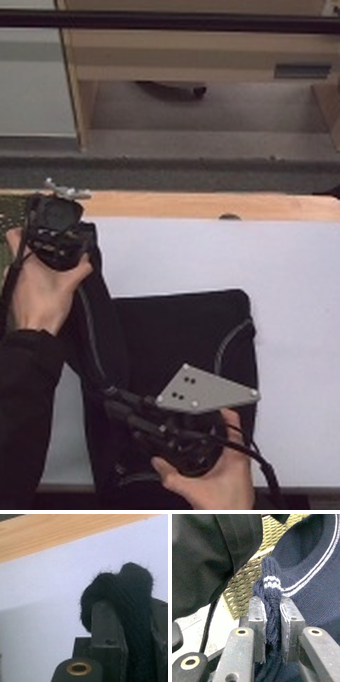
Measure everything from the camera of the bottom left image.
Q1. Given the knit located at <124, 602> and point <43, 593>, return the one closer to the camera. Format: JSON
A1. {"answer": "knit located at <124, 602>"}

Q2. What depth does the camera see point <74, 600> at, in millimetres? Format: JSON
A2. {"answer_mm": 334}

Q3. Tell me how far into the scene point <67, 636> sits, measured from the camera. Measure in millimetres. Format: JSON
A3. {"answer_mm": 312}

